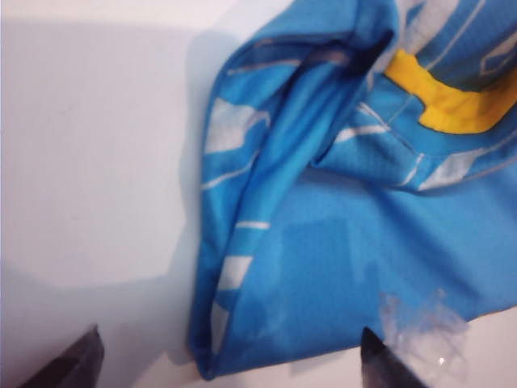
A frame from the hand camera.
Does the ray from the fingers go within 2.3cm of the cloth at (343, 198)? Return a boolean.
false
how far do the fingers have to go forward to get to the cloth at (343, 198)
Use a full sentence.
Ignoring sideways offset, the cloth at (343, 198) is ahead of the fingertips along the gripper's pointing direction by 0.073m.
